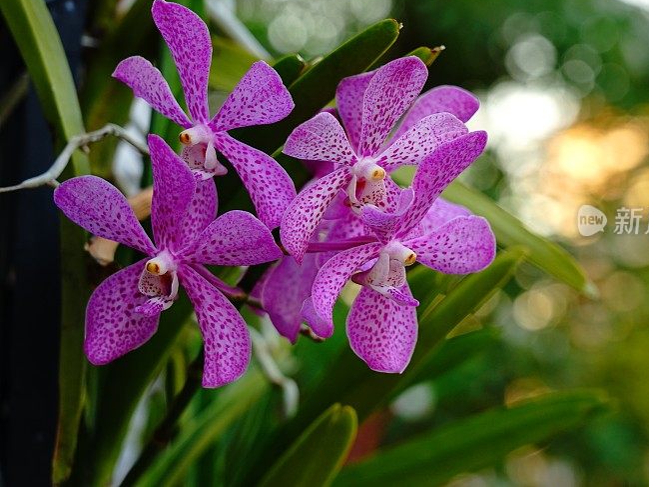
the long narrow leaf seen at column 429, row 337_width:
2.6cm
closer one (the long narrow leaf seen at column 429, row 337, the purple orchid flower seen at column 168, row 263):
the purple orchid flower
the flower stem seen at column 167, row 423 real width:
0.5cm
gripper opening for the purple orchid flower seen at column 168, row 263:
5.9cm
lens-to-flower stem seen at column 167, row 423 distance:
30.8cm
